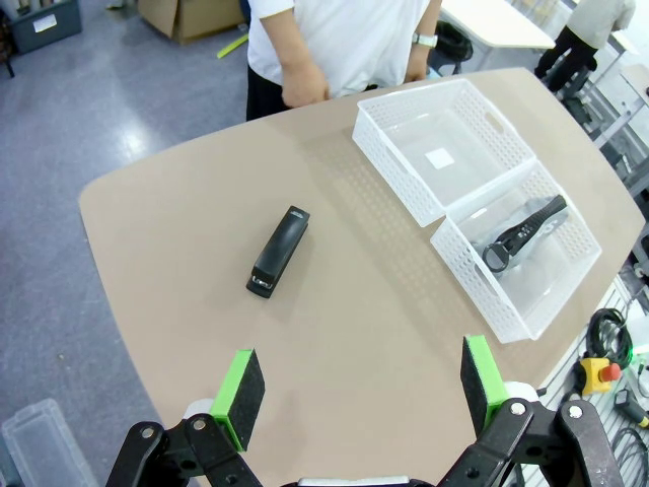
(1) Find the true width of the black stapler. (Unit: centimetres) A rough figure will do.
Solution: 3 cm
(2) Okay, and how long is the black stapler?
Options: 4 cm | 12 cm | 20 cm | 7 cm
Solution: 12 cm
(3) I'm trying to tell which is farther from the camera, the person or the table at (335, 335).
Options: the table | the person
Solution: the person
(4) Please report the distance between the lens and the grey pouch.
Options: 48 cm | 154 cm | 86 cm
Solution: 48 cm
(5) Kindly provide the distance between the table and the grey pouch at (521, 232).
Options: 63 cm | 30 cm
Solution: 30 cm
